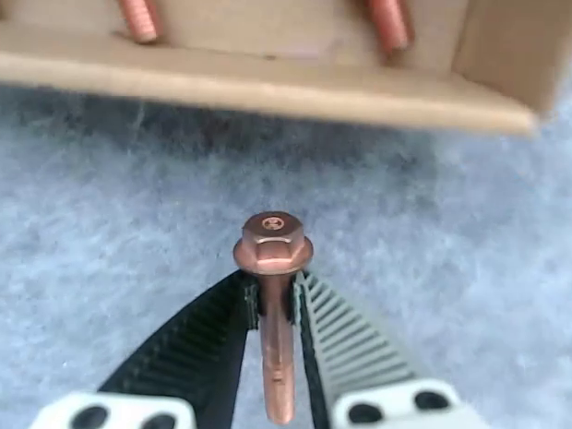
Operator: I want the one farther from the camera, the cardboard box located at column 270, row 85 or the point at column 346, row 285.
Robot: Of the two, the cardboard box located at column 270, row 85 and the point at column 346, row 285, the farther is the point at column 346, row 285.
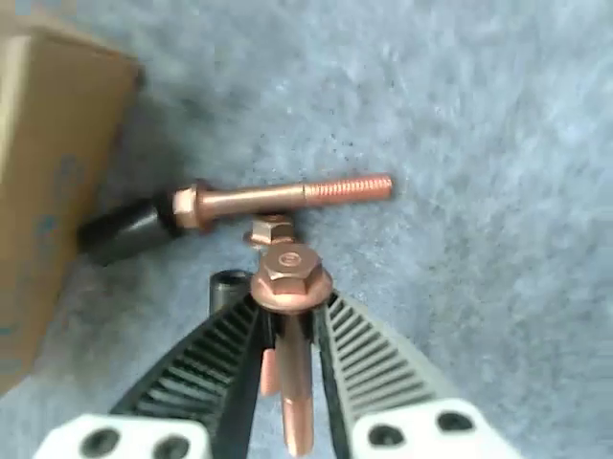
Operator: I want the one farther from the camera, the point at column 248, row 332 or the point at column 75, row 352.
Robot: Of the two, the point at column 248, row 332 and the point at column 75, row 352, the farther is the point at column 75, row 352.
